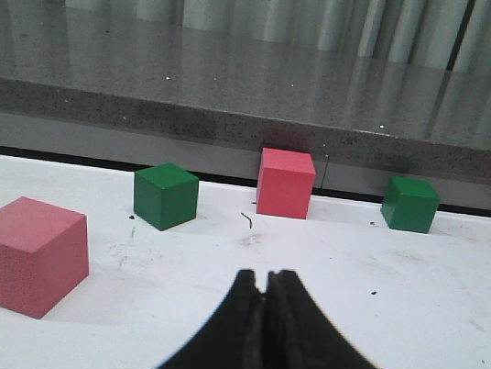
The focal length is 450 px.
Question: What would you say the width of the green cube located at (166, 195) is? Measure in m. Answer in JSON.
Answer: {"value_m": 0.064}

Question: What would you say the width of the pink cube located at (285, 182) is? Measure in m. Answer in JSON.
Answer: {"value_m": 0.063}

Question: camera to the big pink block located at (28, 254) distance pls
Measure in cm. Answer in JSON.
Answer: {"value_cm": 30.5}

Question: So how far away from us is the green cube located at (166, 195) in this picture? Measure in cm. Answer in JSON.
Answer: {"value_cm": 44.3}

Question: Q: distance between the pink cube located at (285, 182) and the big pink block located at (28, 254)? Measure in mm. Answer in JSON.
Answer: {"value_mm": 273}

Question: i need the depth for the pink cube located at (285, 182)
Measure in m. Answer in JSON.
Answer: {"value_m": 0.503}

